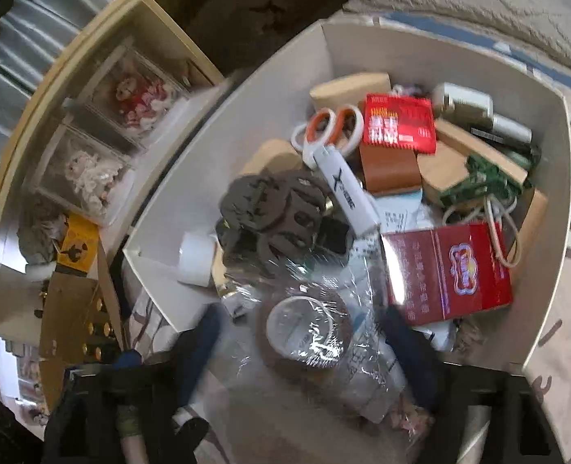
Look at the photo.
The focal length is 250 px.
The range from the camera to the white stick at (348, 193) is 168mm.
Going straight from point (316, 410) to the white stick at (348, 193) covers 184mm.
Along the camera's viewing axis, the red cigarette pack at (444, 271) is 120mm out.
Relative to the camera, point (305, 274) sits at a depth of 161mm.
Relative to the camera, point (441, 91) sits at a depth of 163mm.
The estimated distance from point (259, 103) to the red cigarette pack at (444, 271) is 205mm.
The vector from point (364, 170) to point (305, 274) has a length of 89mm.
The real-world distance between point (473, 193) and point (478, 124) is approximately 95mm.
